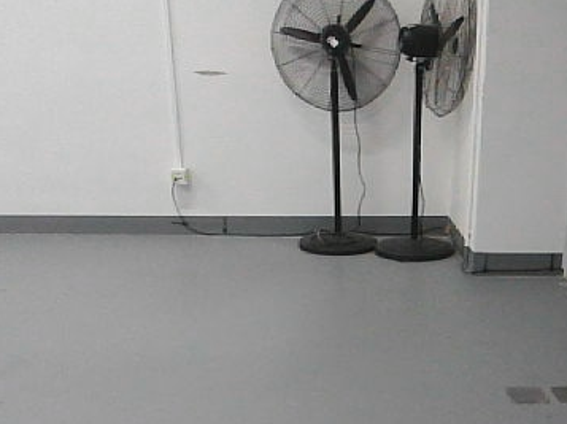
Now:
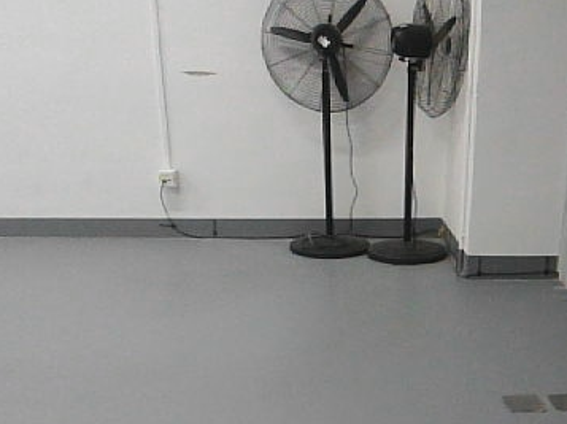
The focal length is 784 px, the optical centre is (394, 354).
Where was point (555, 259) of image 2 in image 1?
[559, 256]
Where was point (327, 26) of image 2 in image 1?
[336, 26]
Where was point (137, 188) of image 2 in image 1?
[149, 185]
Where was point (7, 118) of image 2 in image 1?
[22, 117]
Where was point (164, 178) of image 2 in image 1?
[176, 176]
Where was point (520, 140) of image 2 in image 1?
[525, 138]
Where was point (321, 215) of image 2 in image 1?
[329, 212]
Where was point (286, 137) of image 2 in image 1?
[296, 136]
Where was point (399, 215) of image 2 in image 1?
[406, 212]
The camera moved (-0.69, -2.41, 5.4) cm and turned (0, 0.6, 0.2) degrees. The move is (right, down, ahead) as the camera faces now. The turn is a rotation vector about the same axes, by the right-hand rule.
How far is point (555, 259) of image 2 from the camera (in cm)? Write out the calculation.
In image 1: (559, 256)
Lens distortion: small
Without the rotation = (559, 256) rotated by (0, -0.6, -0.2) degrees = (550, 256)
Disparity in x = 550 - 555 = -5 px, too small to triangulate
Estimated depth ≈ 345.5 cm
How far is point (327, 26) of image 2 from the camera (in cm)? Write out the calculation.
In image 1: (336, 26)
Lens distortion: small
Without the rotation = (336, 26) rotated by (0, -0.6, -0.2) degrees = (327, 26)
Disparity in x = 327 - 327 = 0 px, too small to triangulate
Estimated depth ≈ 359.0 cm
